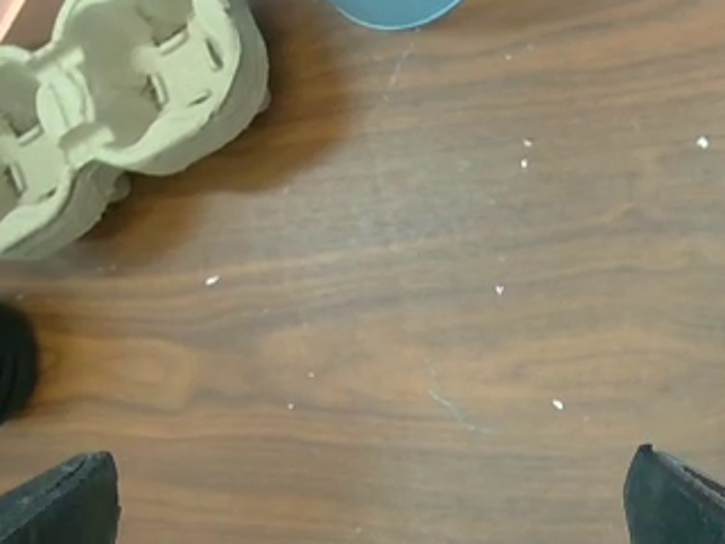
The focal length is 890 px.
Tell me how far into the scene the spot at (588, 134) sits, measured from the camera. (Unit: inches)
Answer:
17.3in
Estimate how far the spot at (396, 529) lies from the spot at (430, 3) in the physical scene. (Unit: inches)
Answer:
10.7in
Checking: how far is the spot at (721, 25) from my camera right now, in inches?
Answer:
16.4in
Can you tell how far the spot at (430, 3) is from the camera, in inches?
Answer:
18.1in
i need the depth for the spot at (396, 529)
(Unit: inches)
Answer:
18.5in
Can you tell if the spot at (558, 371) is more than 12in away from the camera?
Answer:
yes
